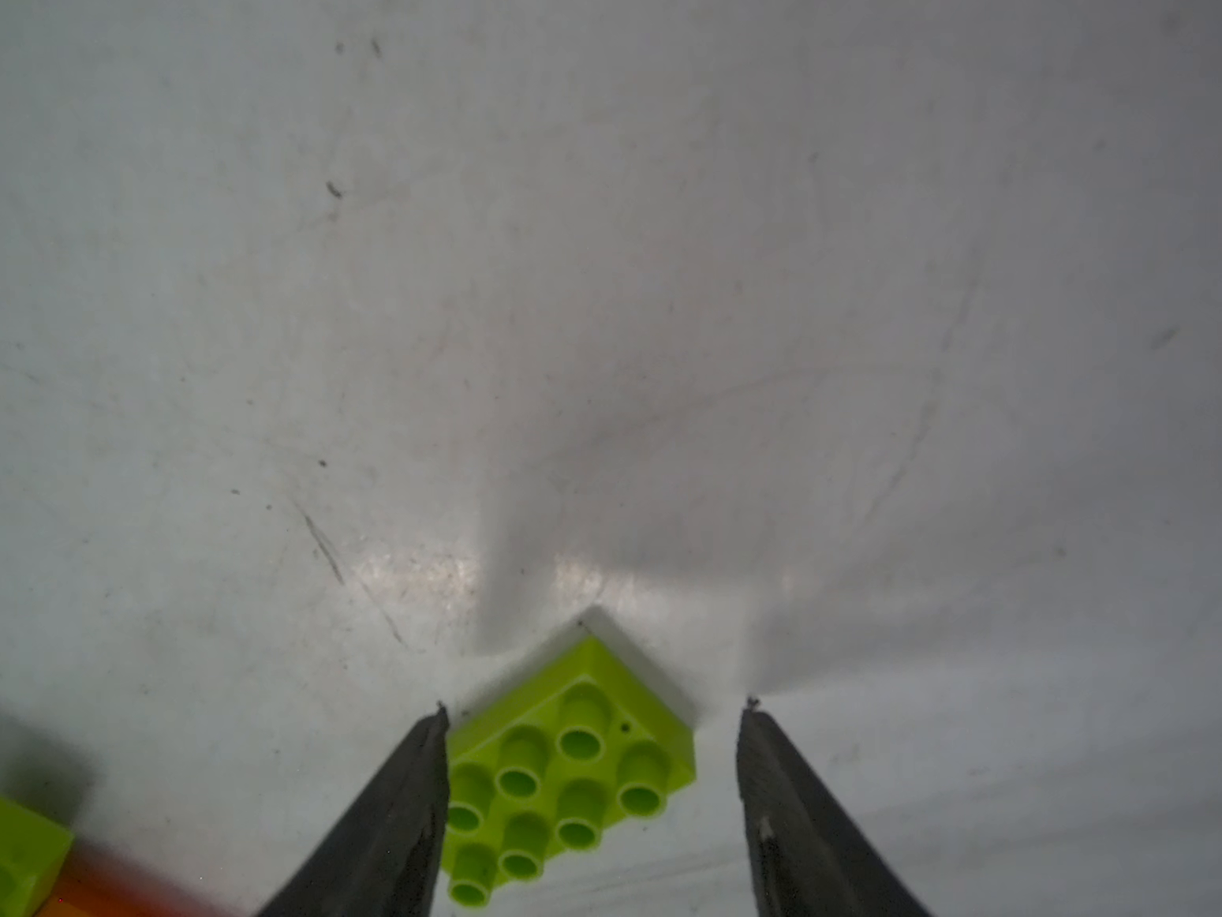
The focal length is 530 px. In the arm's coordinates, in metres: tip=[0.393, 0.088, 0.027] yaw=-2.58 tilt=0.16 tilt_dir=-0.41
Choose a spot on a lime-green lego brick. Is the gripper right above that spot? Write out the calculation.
Lime-green lego brick: at (573, 757)
Where the gripper would land: (601, 738)
Error right in the image ≈ -0.006 m
Error up in the image ≈ -0.003 m
Image right, in the arm's axes = (cos(yaw), sin(yaw)) = (cos(-2.58), sin(-2.58)) = (-0.846, -0.533)
Image up, in the arm's axes = (-sin(yaw), cos(yaw)) = (0.533, -0.846)
Move = error right * image right + error up * image up = -0.006 * (-0.846, -0.533) + (-0.003) * (0.533, -0.846) = (0.003, 0.006) m
New position = tip + move = (0.393, 0.088) + (0.003, 0.006) = (0.396, 0.094) m
Length of the move = sqrt(0.003^2 + 0.006^2) = 0.007 m
Lined up (within 0.02 m)? 0.007 < 0.02, so yes
